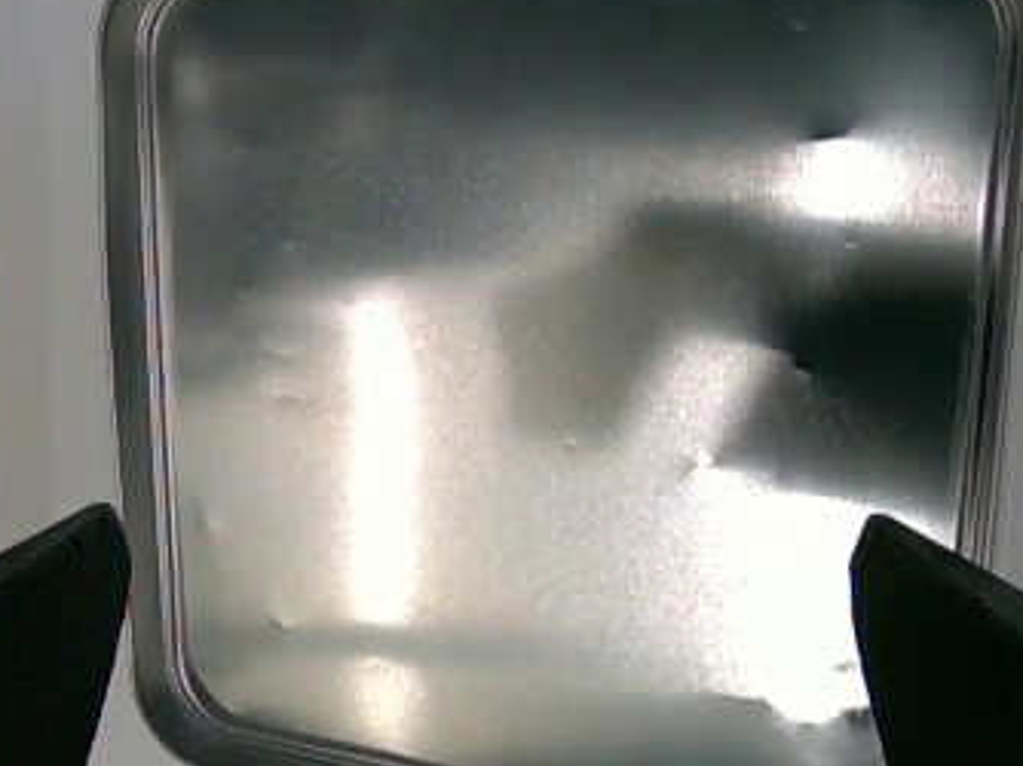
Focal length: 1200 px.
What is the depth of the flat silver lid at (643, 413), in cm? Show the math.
Real span ≈ 19.5 cm
Endpoints: (117, 413), (1003, 413)
Span in the image = 1003 − 117 = 886 px
Depth = focal length × real span ÷ span in the image = 1200 × 19.5 ÷ 886 = 26.4 cm
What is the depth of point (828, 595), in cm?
23.3
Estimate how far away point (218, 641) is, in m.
0.289
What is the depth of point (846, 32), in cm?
21.3
